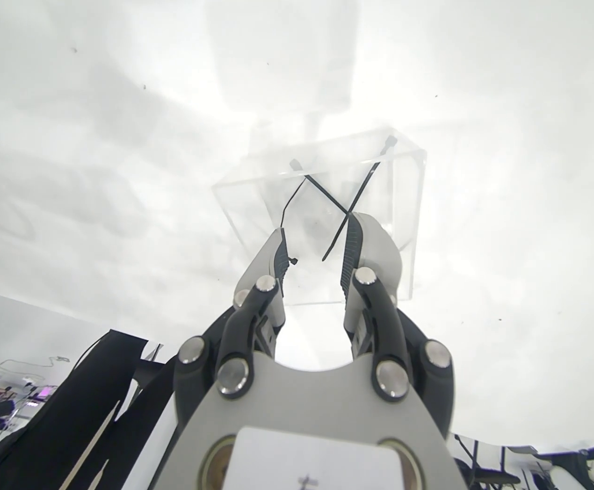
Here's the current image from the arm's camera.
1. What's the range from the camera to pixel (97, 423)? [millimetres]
622 mm
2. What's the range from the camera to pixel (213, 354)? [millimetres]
75 mm
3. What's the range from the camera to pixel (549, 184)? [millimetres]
106 mm
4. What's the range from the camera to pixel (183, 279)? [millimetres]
217 mm
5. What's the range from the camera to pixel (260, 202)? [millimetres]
146 mm
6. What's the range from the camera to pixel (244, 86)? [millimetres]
103 mm
